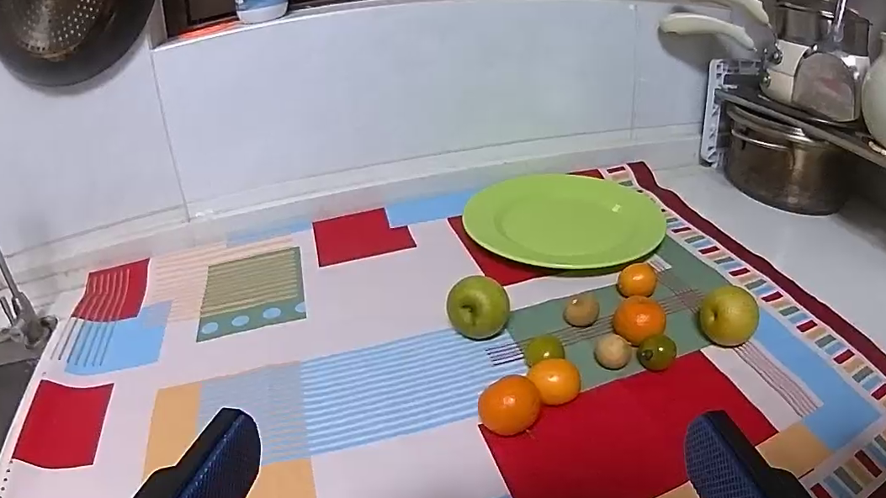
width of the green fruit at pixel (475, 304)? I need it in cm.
Around 4.9 cm, I'd say.
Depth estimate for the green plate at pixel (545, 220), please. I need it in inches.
22.5 in.
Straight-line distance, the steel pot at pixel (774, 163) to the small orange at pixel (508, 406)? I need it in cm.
Close to 50.3 cm.
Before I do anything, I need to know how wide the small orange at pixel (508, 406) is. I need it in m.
I'd put it at 0.040 m.
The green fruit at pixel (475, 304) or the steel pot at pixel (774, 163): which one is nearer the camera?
I'd say the green fruit.
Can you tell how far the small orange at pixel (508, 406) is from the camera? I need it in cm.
It's roughly 30.9 cm from the lens.
